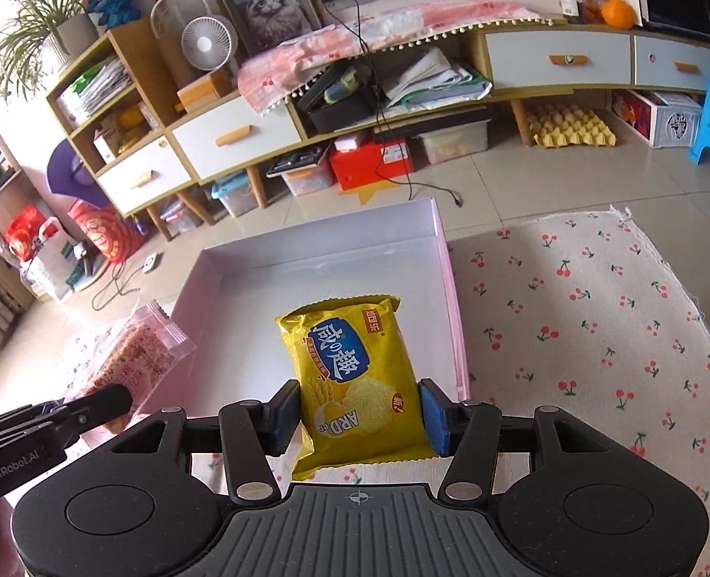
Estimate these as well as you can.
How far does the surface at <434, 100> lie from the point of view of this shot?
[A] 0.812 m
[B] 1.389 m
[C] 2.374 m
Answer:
A
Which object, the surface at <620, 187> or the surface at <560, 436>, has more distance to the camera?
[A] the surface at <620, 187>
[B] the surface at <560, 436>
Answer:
A
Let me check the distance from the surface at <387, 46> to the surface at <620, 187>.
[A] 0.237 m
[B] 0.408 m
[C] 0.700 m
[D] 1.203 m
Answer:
C
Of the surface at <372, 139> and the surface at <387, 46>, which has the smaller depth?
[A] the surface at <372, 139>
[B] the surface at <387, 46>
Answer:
B
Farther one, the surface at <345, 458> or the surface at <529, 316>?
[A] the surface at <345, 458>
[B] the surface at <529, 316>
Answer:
B
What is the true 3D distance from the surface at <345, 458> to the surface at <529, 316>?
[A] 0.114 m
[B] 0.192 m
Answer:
B
